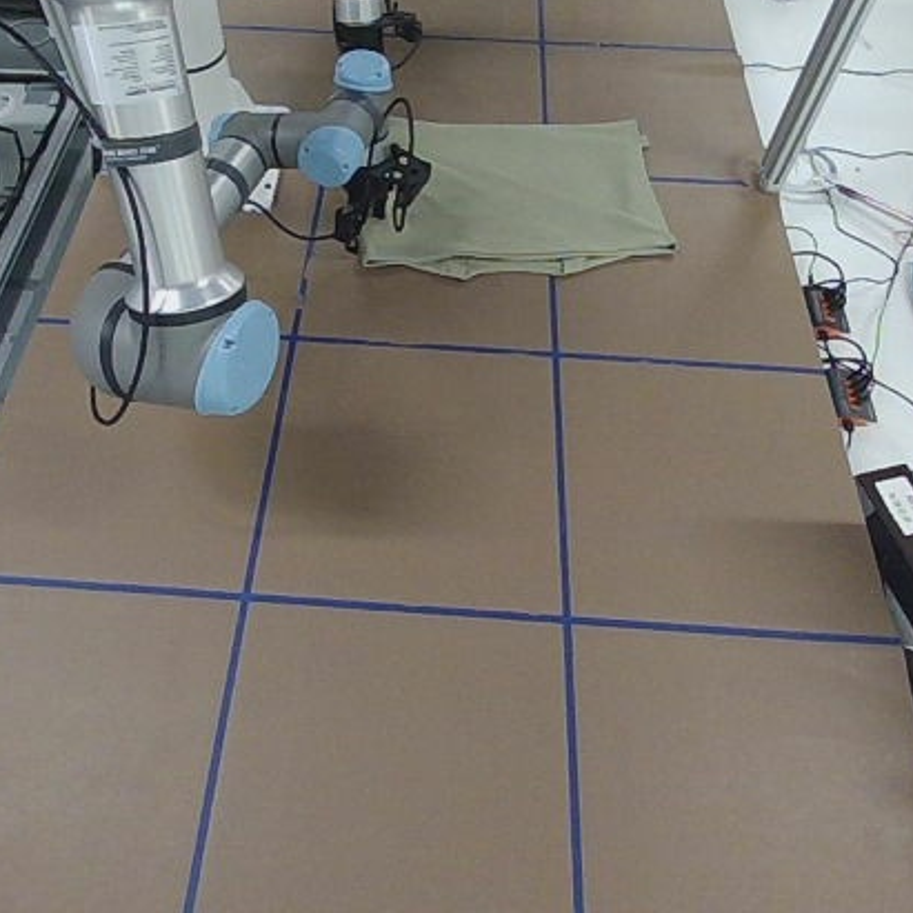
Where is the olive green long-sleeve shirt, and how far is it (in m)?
(498, 196), 1.425 m
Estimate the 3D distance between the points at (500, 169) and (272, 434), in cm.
64.5
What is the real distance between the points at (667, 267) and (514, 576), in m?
0.602
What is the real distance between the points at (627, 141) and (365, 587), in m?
0.937
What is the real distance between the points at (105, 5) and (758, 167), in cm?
116.5
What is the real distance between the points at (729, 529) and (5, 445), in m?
0.991
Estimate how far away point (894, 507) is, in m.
1.129
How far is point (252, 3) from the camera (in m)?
1.773
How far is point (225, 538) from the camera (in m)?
1.065
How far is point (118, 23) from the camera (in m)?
0.650
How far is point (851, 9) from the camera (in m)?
1.156
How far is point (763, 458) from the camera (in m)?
1.132
